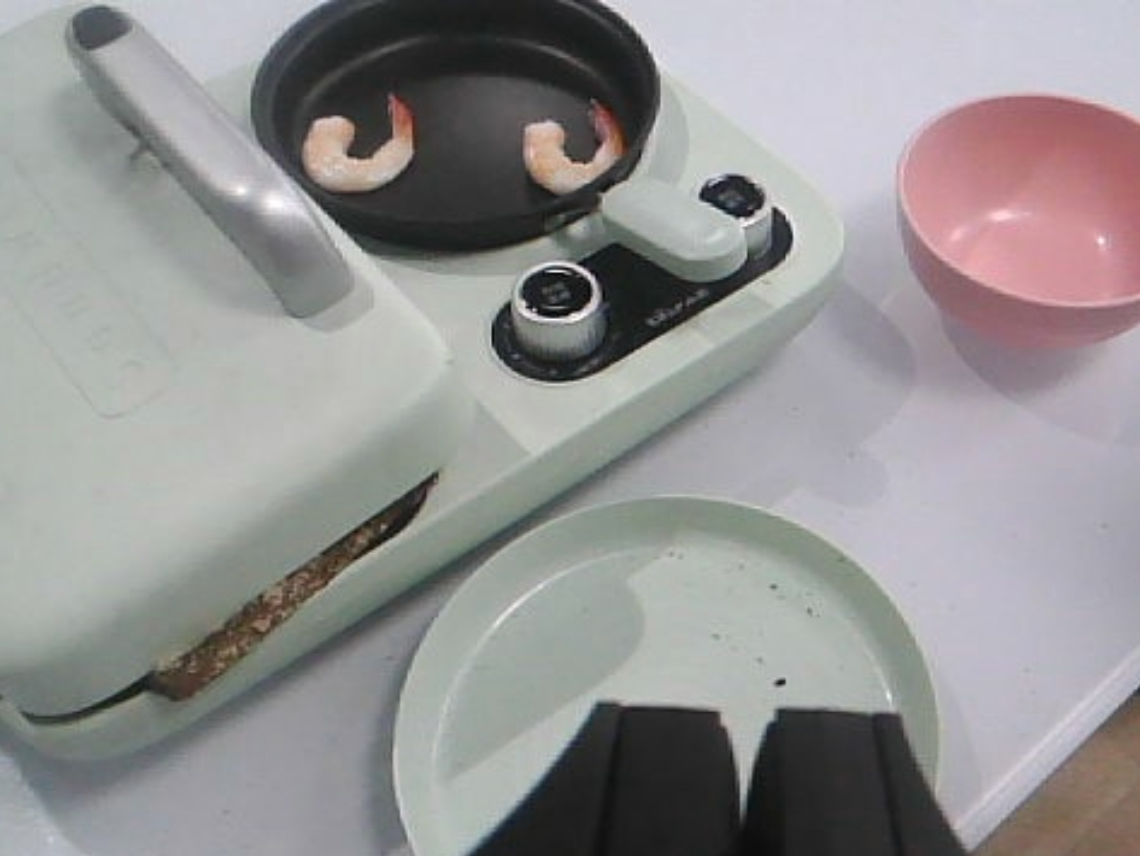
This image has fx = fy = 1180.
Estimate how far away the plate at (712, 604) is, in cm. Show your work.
Real size ≈ 18.0 cm
Opposite edges: (398, 716), (899, 616)
Size in the image = √((899 − 398)² + (716 − 616)²) = 511 px
Distance = focal length × real size / size in the image = 1180 × 18.0 / 511 = 41.6 cm
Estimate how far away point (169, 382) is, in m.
0.360
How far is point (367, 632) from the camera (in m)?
0.438
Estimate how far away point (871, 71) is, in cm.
64.5
